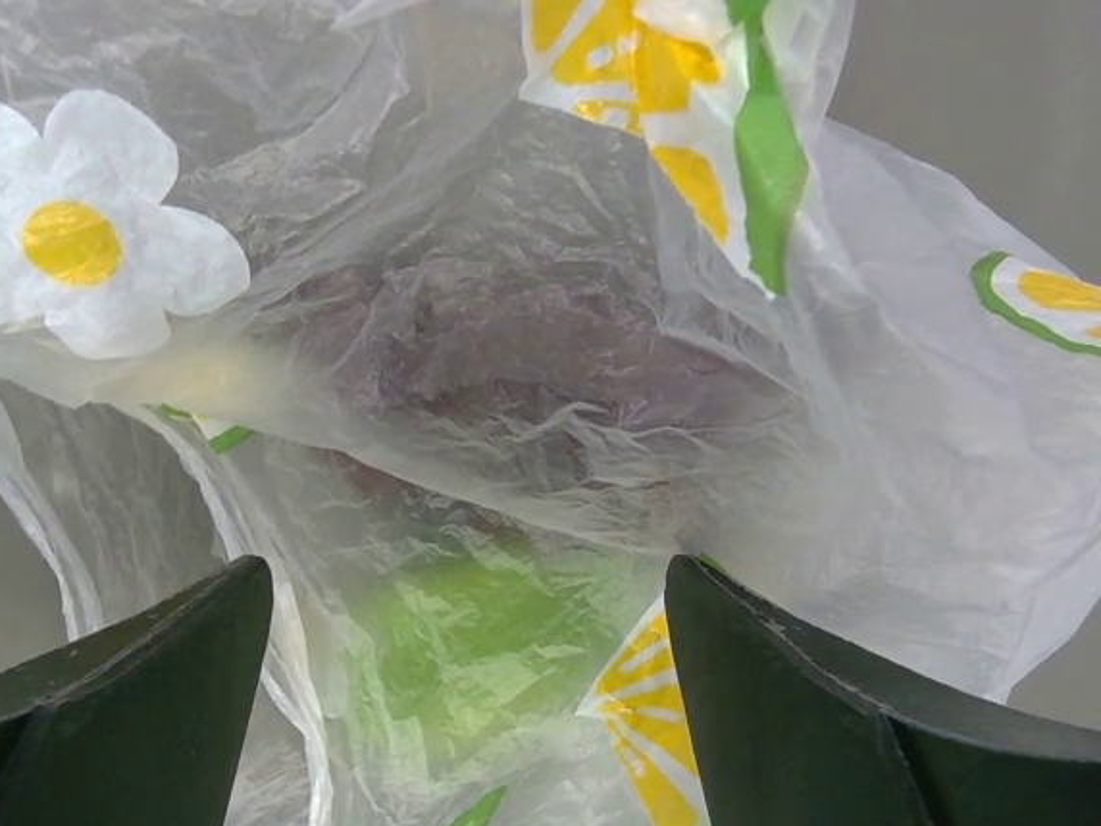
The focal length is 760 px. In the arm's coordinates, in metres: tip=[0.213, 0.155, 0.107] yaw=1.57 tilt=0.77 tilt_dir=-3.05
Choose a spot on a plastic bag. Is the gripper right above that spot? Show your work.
Plastic bag: at (499, 307)
Where the gripper would land: (480, 537)
Offset right in the image ≈ 0.004 m
Offset up in the image ≈ 0.055 m
Image right, in the arm's axes = (cos(yaw), sin(yaw)) = (cos(1.57), sin(1.57)) = (0.001, 1.000)
Image up, in the arm's axes = (-sin(yaw), cos(yaw)) = (-1.000, 0.001)
Move = offset right × image right + offset up × image up = 0.004 × (0.001, 1.000) + 0.055 × (-1.000, 0.001) = (-0.055, 0.004) m
Target = tip + move = (0.213, 0.155) + (-0.055, 0.004) = (0.158, 0.159) m
Length of the move = √((-0.055)² + 0.004²) = 0.055 m
Lined up (within 0.02 m)? 0.055 ≥ 0.02, so no
